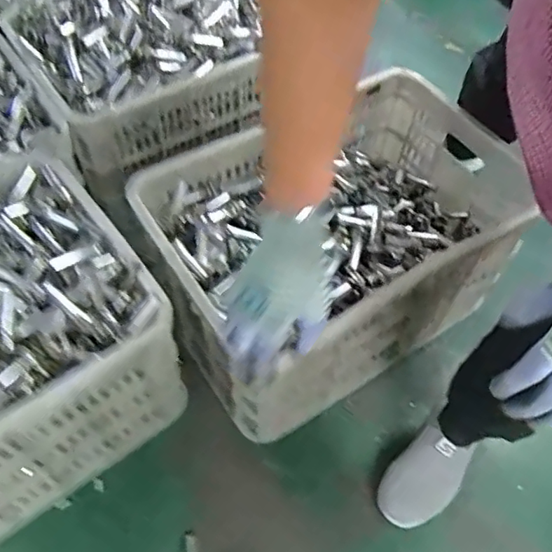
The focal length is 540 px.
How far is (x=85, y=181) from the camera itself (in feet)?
2.941

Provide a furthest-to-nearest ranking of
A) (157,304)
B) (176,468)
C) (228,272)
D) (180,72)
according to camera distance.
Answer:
(180,72) → (176,468) → (228,272) → (157,304)

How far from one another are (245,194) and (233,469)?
426 mm

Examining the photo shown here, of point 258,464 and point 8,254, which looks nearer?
point 8,254

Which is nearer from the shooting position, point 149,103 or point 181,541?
point 181,541

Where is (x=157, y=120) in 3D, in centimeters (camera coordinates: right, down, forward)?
(-20.0, -26.2, 91.8)

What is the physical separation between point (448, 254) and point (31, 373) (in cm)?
52.8

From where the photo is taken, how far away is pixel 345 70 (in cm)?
38.6

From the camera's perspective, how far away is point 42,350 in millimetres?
615

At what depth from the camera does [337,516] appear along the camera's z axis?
78.8 cm

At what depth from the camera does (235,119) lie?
101.2 cm

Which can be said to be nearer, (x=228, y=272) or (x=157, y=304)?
(x=157, y=304)

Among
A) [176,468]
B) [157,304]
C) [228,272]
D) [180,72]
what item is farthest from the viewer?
[180,72]

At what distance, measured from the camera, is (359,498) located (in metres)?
0.802

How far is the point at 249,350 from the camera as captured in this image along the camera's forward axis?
49.2 cm

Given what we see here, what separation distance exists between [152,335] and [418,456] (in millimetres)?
426

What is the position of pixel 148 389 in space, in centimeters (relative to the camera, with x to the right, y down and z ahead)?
(-17.4, 15.6, 73.6)

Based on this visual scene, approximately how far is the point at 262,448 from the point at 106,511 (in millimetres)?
245

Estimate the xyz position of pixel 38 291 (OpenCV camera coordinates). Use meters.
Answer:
(-0.282, 0.018, 0.641)

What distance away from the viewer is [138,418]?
0.783m

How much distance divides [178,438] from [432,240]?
20.17 inches

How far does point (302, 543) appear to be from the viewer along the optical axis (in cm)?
76.3

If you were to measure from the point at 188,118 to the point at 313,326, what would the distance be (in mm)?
599
